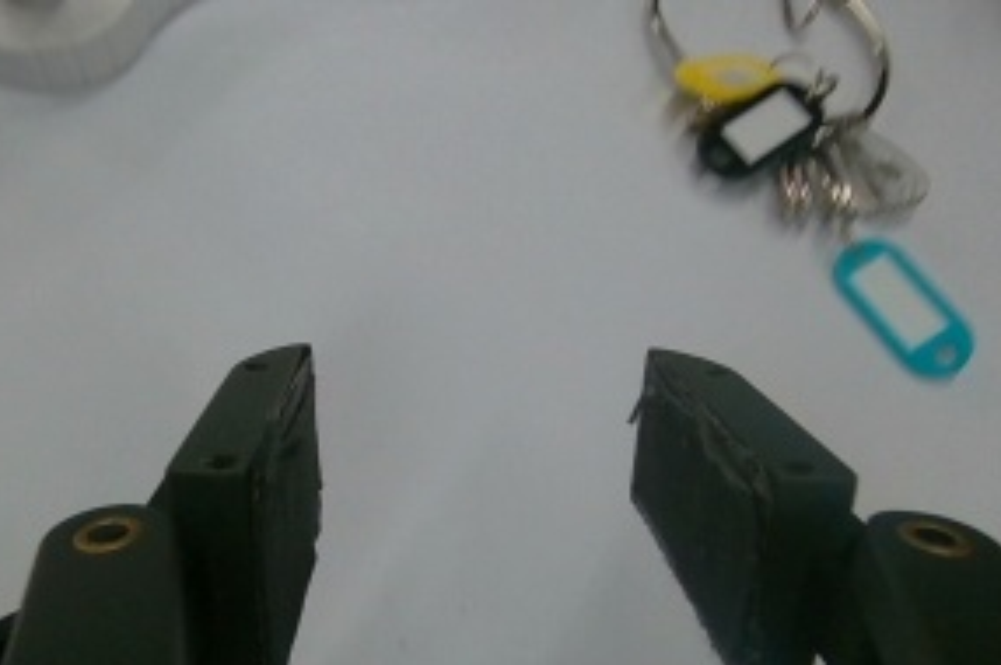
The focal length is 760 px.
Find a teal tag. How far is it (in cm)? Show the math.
Pixel: (890, 292)
Opposite edges: (850, 245), (957, 370)
Span in pixels = sqrt((957 - 850)^2 + (370 - 245)^2) = 165 px
Actual span: about 4.8 cm
Depth = focal length * actual span / span in pixels = 760 * 4.8 / 165 = 22.1 cm
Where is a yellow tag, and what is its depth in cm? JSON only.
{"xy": [722, 78], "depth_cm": 24.0}
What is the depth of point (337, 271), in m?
0.211
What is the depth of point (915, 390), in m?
0.221
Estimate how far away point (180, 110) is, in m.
0.223
